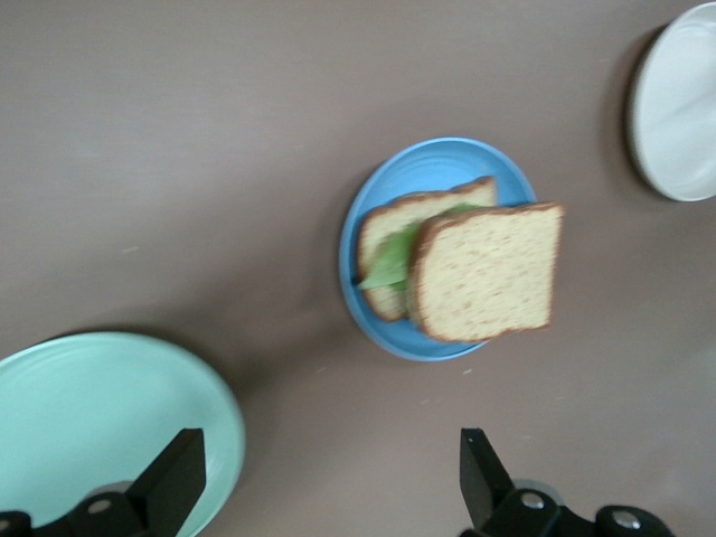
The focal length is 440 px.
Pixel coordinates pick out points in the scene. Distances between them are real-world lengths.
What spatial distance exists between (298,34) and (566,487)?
0.589m

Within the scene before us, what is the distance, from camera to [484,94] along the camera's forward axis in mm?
398

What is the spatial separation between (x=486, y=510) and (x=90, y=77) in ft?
1.120

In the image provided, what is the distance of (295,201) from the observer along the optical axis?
1.169 feet

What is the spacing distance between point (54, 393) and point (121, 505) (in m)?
0.266

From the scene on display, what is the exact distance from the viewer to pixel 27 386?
300 mm

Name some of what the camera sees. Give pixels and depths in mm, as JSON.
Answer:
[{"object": "blue plate", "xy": [431, 167], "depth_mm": 387}]

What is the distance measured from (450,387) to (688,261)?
0.359 metres

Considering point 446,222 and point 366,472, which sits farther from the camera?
point 366,472

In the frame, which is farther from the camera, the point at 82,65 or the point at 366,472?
the point at 366,472

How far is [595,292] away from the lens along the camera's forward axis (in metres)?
0.495

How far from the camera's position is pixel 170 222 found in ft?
1.068

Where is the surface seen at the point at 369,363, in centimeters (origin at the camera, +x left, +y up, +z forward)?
(-0.8, -8.5, 41.0)

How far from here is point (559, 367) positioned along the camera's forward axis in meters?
0.498

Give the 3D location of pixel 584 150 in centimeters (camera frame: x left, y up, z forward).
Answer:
(-23.3, 12.8, 45.0)

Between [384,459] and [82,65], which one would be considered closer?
[82,65]

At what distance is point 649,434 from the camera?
58.1cm

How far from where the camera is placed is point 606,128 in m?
0.455
